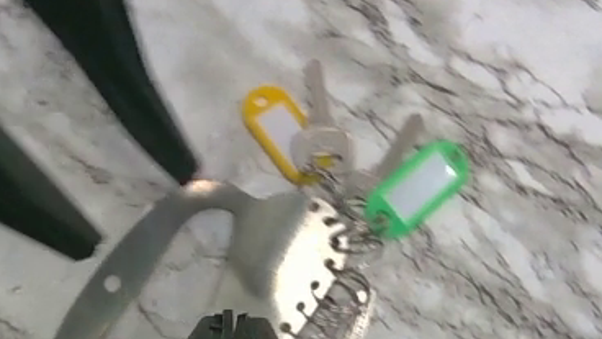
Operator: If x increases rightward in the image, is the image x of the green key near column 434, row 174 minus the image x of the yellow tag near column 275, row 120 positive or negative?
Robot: positive
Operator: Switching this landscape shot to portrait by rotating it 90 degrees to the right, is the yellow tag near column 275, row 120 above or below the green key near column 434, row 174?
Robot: above
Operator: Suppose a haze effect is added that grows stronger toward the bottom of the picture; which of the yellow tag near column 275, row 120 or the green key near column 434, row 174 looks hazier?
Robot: the green key
